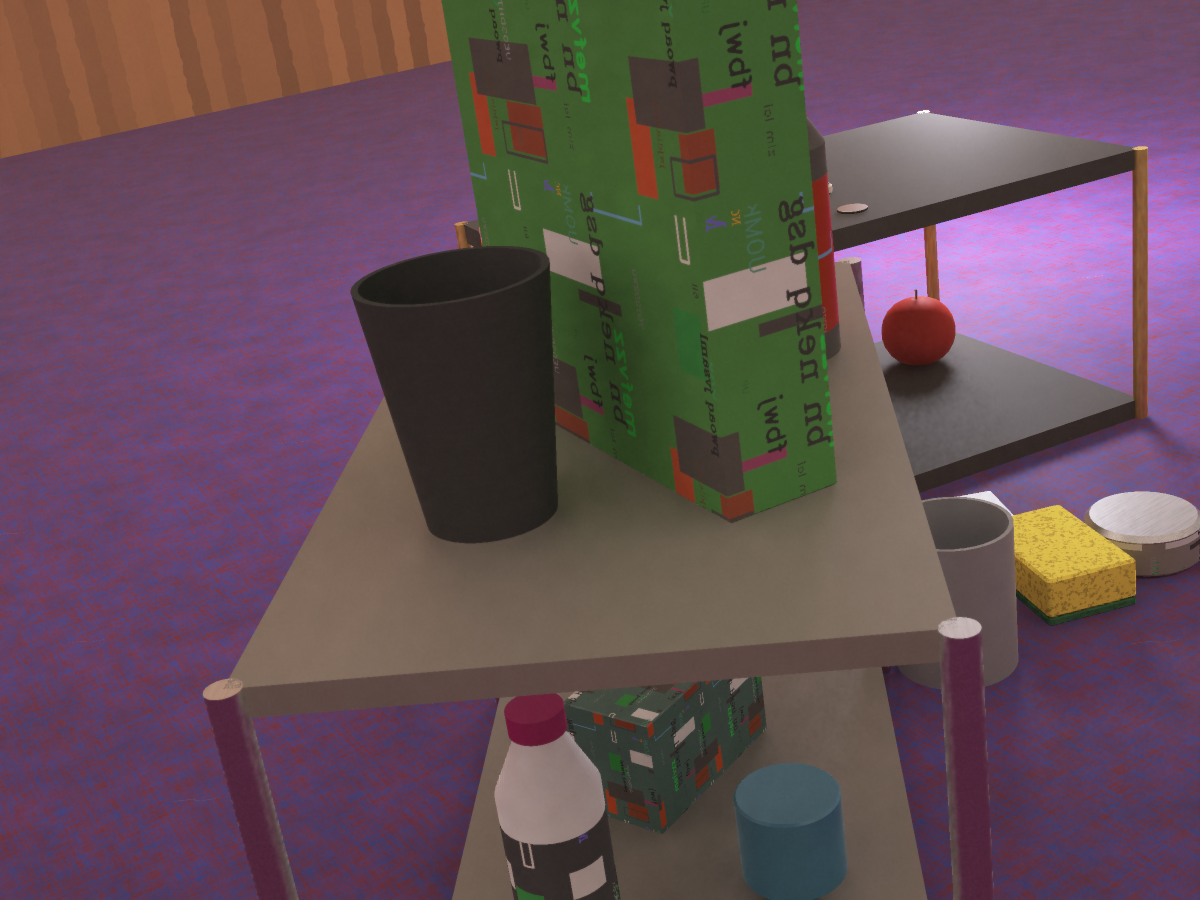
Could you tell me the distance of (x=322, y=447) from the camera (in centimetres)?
161.6

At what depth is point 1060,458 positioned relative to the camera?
1344 millimetres

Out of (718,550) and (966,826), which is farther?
(718,550)

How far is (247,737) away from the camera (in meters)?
0.56

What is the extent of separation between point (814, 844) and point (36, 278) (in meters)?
2.05

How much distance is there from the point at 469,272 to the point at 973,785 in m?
0.30

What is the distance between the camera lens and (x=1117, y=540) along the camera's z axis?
112.7cm

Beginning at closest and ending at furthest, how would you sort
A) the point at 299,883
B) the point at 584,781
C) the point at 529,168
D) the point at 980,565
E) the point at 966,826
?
the point at 966,826 → the point at 529,168 → the point at 584,781 → the point at 299,883 → the point at 980,565

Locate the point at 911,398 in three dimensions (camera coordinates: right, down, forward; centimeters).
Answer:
(29.9, -4.9, 147.3)

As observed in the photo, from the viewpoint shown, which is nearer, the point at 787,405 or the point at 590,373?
the point at 787,405

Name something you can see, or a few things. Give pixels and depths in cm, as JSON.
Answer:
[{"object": "sponge", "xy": [1069, 567], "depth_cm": 108.7}, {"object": "box", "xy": [664, 742], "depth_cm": 89.4}]

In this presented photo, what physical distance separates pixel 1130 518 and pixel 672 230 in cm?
67.4

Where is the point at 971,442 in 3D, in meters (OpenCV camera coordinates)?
(0.329, -0.007, 1.358)

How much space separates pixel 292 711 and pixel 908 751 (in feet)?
1.71

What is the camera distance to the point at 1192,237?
74.03 inches

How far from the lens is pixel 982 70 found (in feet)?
10.13

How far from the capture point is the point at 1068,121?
2560 mm

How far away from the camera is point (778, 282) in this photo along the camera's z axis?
23.94 inches
